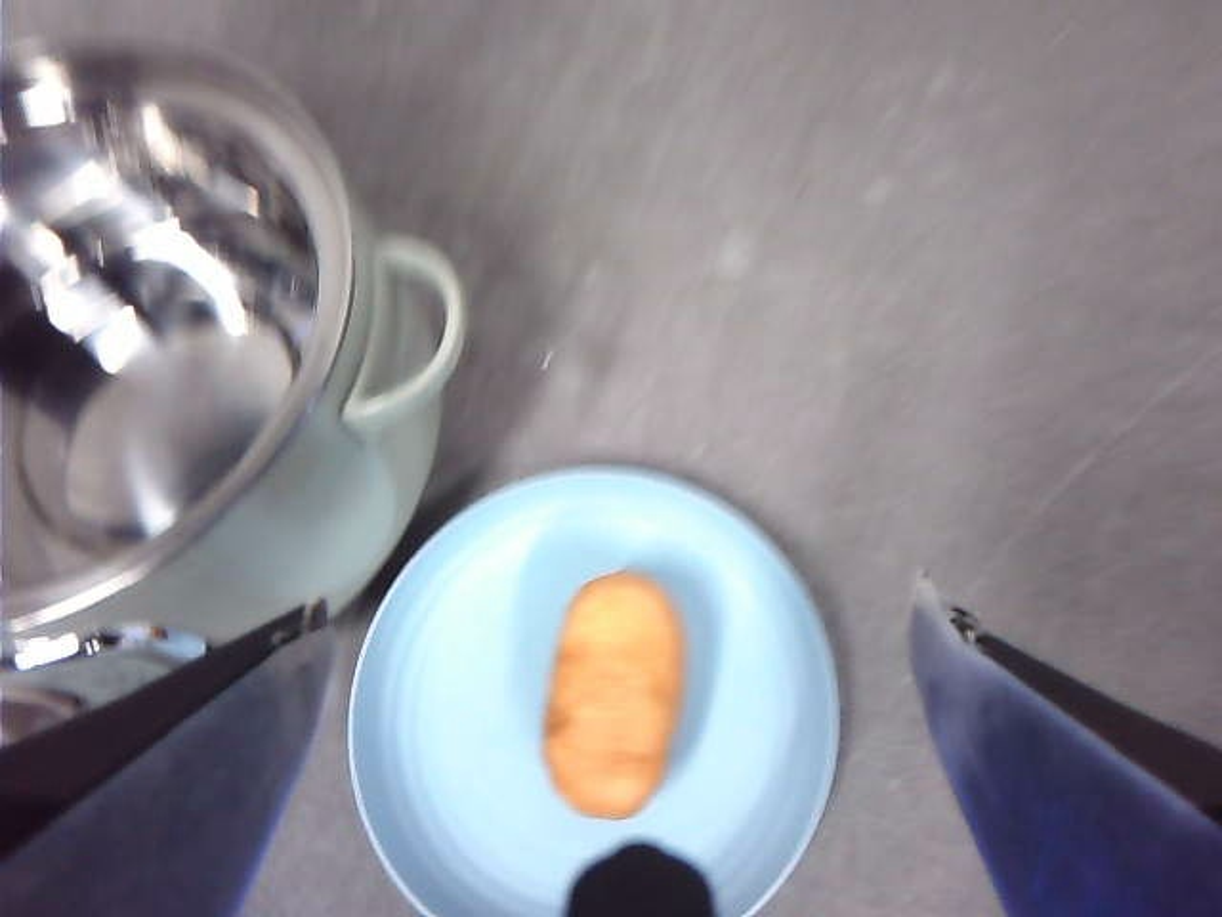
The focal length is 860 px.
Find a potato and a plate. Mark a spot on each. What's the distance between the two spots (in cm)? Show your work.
Potato: pixel (617, 677), depth ≈ 32.4 cm
Plate: pixel (472, 831), depth ≈ 35.6 cm
Difference across the image ≈ 9.3 cm
Depth difference = 35.6 - 32.4 = 3.2 cm
Straight-line distance = sqrt(difference across the image^2 + depth difference^2) = sqrt(9.3^2 + 3.2^2) = 9.8 cm
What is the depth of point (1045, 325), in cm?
43.1
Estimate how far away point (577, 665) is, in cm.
32.7
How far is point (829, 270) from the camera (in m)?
0.451
